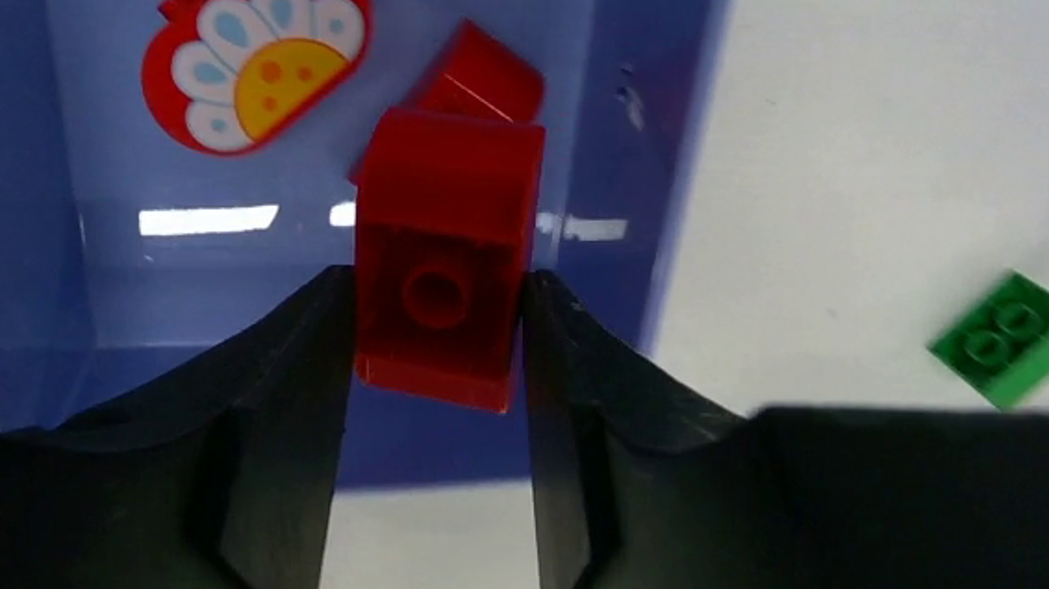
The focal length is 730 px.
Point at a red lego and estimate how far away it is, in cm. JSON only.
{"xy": [451, 182], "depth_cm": 12.9}
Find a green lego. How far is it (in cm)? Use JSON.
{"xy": [1007, 343], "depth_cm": 28.7}
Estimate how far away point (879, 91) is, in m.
0.252
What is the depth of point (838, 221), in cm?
27.3
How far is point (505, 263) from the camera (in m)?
0.131
